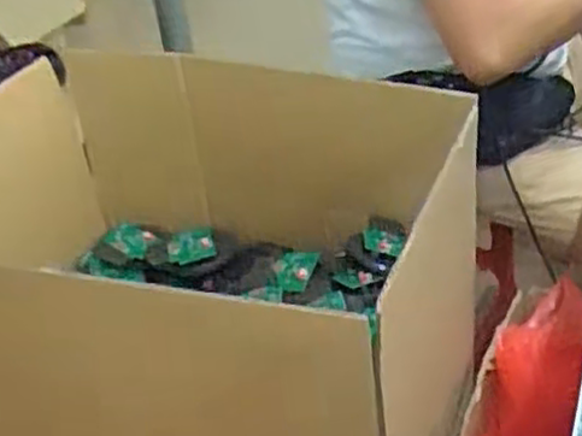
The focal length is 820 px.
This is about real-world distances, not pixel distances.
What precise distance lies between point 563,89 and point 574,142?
92 millimetres

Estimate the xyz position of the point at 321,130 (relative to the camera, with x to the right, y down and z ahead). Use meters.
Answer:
(0.038, -0.103, 0.996)

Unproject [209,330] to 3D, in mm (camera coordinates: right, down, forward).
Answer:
(-61, 88, 663)

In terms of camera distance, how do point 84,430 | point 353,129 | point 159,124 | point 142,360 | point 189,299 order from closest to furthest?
point 189,299, point 142,360, point 84,430, point 353,129, point 159,124

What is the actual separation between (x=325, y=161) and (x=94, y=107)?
298mm

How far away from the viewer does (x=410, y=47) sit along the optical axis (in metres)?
1.019

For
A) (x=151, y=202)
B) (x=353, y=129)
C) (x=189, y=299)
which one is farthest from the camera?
(x=151, y=202)

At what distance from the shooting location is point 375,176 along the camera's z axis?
1.024 m

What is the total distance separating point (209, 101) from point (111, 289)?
39.8cm

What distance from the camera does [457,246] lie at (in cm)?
87.4

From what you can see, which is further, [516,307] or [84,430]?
[516,307]

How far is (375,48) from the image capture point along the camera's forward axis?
40.78 inches

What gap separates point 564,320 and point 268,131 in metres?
0.419

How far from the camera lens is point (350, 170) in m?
1.036

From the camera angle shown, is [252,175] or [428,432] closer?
[428,432]

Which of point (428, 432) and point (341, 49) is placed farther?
point (341, 49)

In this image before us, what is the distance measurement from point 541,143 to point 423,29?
0.713 feet

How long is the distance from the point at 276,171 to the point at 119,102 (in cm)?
20.3

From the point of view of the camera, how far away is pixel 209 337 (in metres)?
0.671

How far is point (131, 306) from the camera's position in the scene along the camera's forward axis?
2.180ft

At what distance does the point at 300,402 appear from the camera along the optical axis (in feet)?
2.320

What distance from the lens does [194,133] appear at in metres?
1.063

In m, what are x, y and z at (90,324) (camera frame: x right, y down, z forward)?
(-0.154, 0.086, 0.698)
